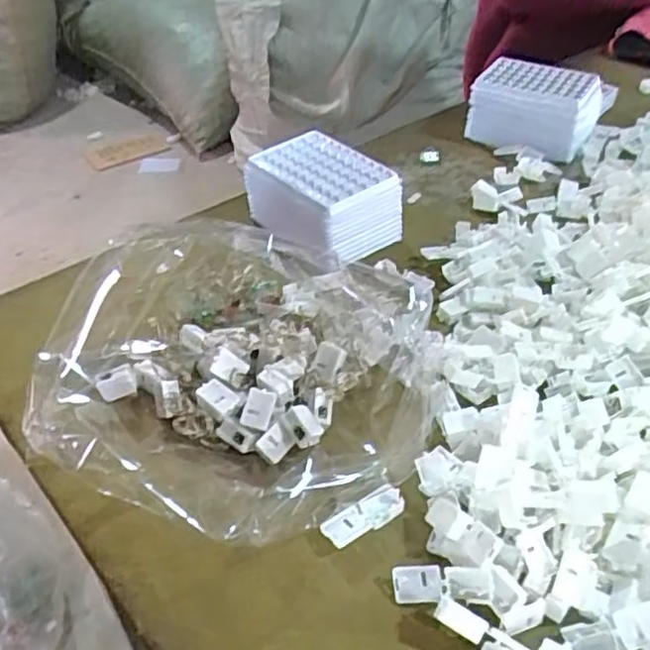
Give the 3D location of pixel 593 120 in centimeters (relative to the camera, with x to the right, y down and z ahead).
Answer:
(29.8, -22.8, 75.7)

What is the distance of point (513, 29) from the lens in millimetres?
1203

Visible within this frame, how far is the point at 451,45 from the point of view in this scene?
183.1 centimetres

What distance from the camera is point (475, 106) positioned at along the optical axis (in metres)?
0.770

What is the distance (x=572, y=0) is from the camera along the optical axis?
44.78 inches

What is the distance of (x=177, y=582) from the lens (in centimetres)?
39.3

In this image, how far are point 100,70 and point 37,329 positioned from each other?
183.1 centimetres

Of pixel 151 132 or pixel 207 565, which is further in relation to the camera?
pixel 151 132

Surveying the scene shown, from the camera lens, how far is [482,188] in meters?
0.678

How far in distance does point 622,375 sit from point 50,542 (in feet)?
3.009

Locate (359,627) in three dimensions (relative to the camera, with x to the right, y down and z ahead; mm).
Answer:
(19, 166, 374)

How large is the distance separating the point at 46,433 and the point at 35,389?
0.087 feet

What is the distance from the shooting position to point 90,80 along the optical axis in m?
2.155

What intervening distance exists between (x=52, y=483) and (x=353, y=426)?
0.664ft

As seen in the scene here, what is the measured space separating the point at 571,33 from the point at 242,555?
114.4cm

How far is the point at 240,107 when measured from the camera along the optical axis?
1.849m

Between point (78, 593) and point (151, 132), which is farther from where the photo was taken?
point (151, 132)

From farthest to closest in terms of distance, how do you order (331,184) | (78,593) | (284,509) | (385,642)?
(78,593), (331,184), (284,509), (385,642)

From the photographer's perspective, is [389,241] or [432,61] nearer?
[389,241]

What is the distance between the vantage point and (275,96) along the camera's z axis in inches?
68.36

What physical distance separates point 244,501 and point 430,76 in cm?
167.8

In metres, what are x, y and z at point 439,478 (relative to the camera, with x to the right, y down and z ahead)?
(0.073, 0.098, 0.436)

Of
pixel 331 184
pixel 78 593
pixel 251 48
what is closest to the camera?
pixel 331 184
